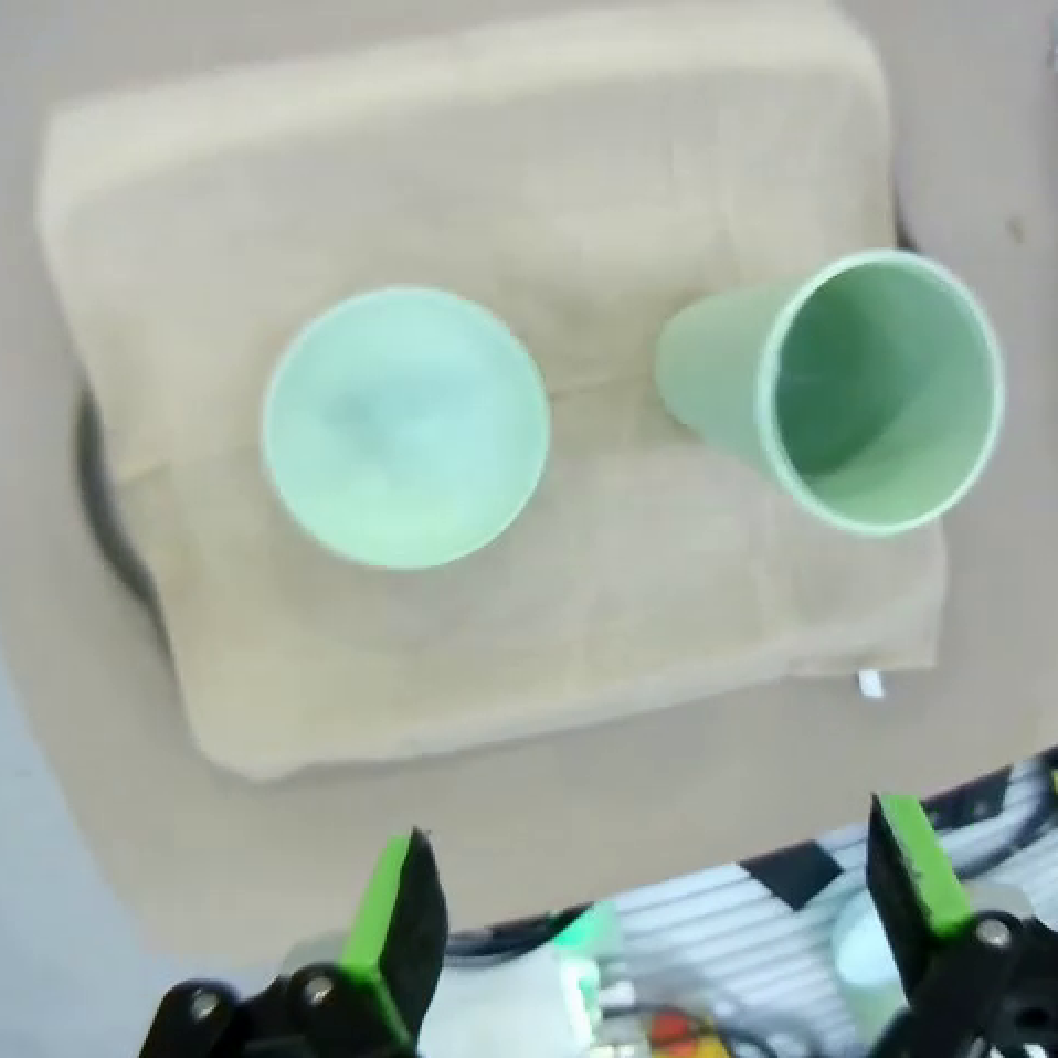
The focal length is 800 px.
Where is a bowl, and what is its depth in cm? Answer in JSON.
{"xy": [405, 440], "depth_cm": 35.6}
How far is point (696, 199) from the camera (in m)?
0.35
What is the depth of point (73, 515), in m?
0.34
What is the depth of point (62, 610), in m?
0.35
